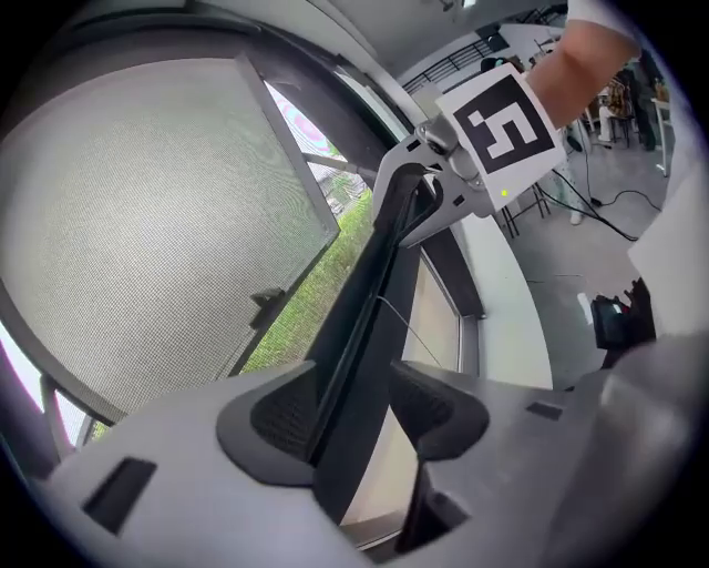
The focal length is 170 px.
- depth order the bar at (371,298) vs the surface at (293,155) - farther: The surface at (293,155).
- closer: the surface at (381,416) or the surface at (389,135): The surface at (381,416).
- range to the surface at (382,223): 8.0 inches.
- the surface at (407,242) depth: 7.4 inches.
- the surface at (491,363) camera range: 21.3 inches.
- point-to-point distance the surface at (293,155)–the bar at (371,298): 22.3 inches.
